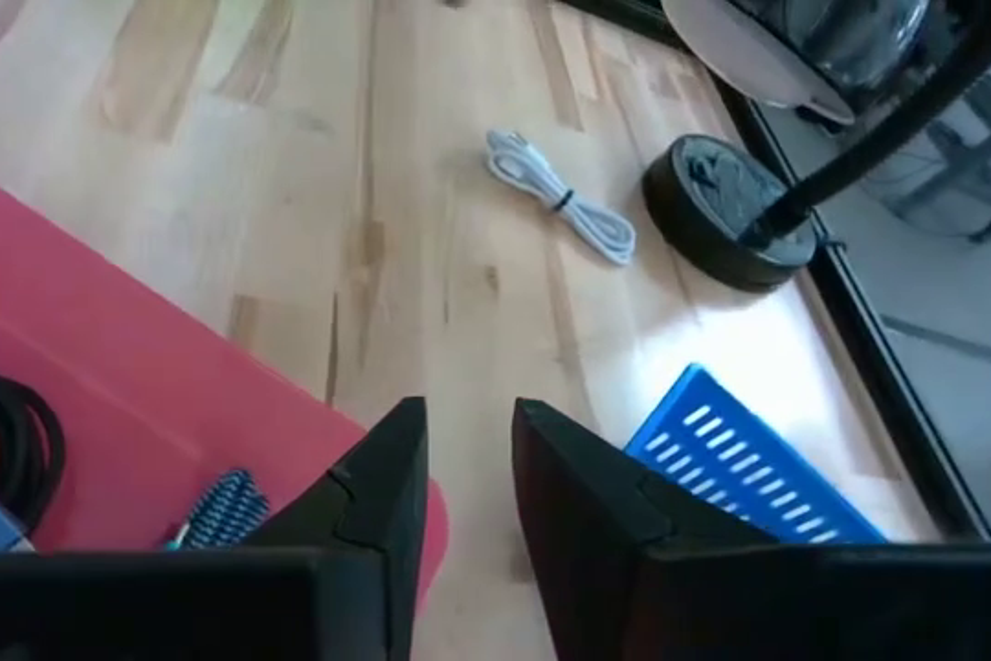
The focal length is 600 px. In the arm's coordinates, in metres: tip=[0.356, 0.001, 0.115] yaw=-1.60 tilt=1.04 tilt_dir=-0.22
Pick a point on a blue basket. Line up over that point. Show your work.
Blue basket: pixel (703, 441)
Spot straight below the gripper: (337, 592)
Gap right in the image: about 0.153 m
Gap up in the image: about 0.068 m
Image right, in the arm's axes = (cos(yaw), sin(yaw)) = (cos(-1.60), sin(-1.60)) = (-0.029, -1.000)
Image up, in the arm's axes = (-sin(yaw), cos(yaw)) = (1.000, -0.029)
Move = gap right * image right + gap up * image up = 0.153 * (-0.029, -1.000) + 0.068 * (1.000, -0.029) = (0.064, -0.155) m
Target = tip + move = (0.356, 0.001) + (0.064, -0.155) = (0.420, -0.154) m
Distance to move = sqrt(0.064^2 + (-0.155)^2) = 0.168 m
Lined up before the move (within 0.02 m)? 0.168 >= 0.02, so no
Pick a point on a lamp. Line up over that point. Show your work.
Lamp: pixel (801, 52)
Spot straight below the gripper: (337, 592)
Gap right in the image: about 0.153 m
Gap up in the image: about 0.198 m
Image right, in the arm's axes = (cos(yaw), sin(yaw)) = (cos(-1.60), sin(-1.60)) = (-0.029, -1.000)
Image up, in the arm's axes = (-sin(yaw), cos(yaw)) = (1.000, -0.029)
Move = gap right * image right + gap up * image up = 0.153 * (-0.029, -1.000) + 0.198 * (1.000, -0.029) = (0.194, -0.159) m
Target = tip + move = (0.356, 0.001) + (0.194, -0.159) = (0.550, -0.158) m
Distance to move = sqrt(0.194^2 + (-0.159)^2) = 0.251 m
Lined up before the move (within 0.02 m)? 0.251 >= 0.02, so no
